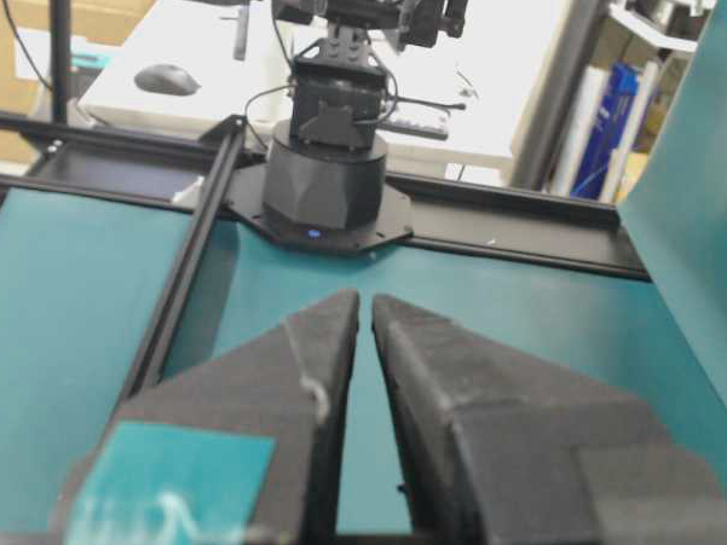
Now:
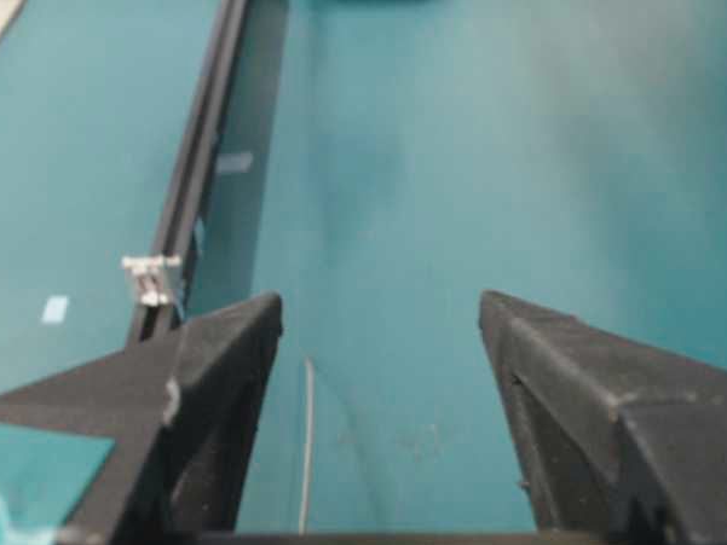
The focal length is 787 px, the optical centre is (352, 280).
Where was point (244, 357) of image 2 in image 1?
on the gripper
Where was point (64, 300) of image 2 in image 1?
out of view
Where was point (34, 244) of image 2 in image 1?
out of view
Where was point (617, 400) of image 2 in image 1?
on the gripper
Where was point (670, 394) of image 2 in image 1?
on the gripper
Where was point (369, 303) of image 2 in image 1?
out of view
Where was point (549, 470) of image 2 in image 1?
on the gripper
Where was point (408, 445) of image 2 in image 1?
out of view
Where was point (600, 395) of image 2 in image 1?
on the gripper
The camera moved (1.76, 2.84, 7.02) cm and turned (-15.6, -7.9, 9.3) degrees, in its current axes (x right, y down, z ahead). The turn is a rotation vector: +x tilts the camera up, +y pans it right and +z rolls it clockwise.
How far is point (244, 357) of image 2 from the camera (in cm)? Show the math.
Same point in image 1: it moves with the camera, so can't triangulate
Estimated depth: about 11.6 cm
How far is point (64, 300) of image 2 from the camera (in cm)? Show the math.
Same point in image 1: out of view, so can't triangulate
Estimated depth: about 43.2 cm
